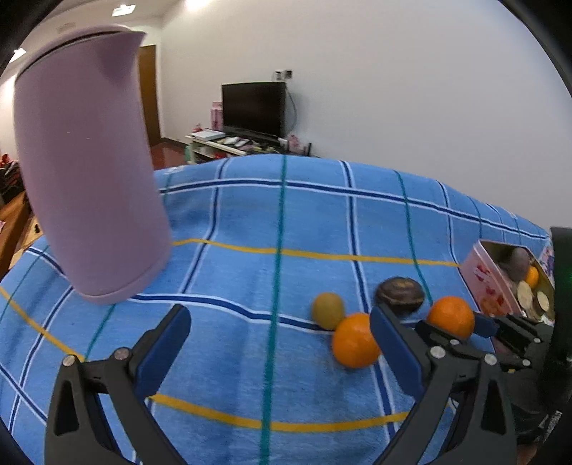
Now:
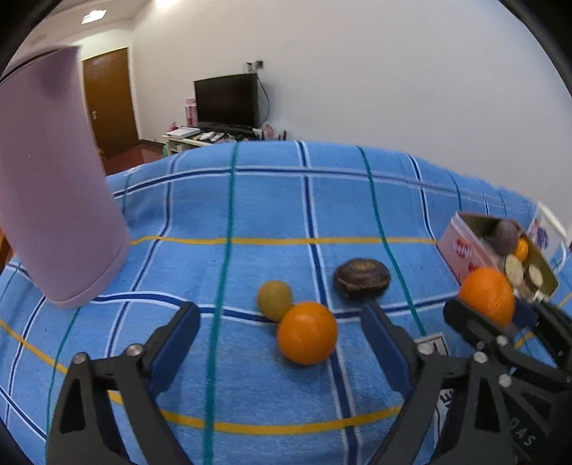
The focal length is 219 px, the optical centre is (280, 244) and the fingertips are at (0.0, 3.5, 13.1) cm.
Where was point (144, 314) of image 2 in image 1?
[199, 317]
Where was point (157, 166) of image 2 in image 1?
[203, 170]
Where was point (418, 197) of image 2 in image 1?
[445, 223]
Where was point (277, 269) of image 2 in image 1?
[325, 281]
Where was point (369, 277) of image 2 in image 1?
[408, 294]
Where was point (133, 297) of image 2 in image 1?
[184, 299]
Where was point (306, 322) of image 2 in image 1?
[360, 332]
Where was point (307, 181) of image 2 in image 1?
[351, 200]
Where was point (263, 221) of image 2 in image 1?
[311, 235]
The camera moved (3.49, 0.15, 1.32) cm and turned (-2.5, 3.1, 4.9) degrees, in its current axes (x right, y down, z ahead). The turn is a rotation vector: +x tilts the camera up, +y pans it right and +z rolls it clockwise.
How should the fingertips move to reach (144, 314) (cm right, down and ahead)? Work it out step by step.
Same point in image 1: (199, 317)
Lens distortion: too large to triangulate
Depth by eye: about 12.6 cm
Right of the camera: about -9.5 cm
Down from the camera: about 4.8 cm
Offset = (right, down, depth) - fingertips = (-9.5, 4.8, 12.6) - (0.0, 3.5, 13.1) = (-9.5, 1.3, -0.5) cm
If I closed now, would that point be between the fingertips? no
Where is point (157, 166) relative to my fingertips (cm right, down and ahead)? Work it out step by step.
Same point in image 1: (203, 170)
Lens distortion: too large to triangulate
Depth by eye: about 22.9 cm
Right of the camera: about -15.3 cm
Down from the camera: about -9.7 cm
Offset = (right, down, depth) - fingertips = (-15.3, -9.7, 22.9) - (0.0, 3.5, 13.1) = (-15.3, -13.2, 9.8) cm
If I closed now, would that point be between the fingertips? no
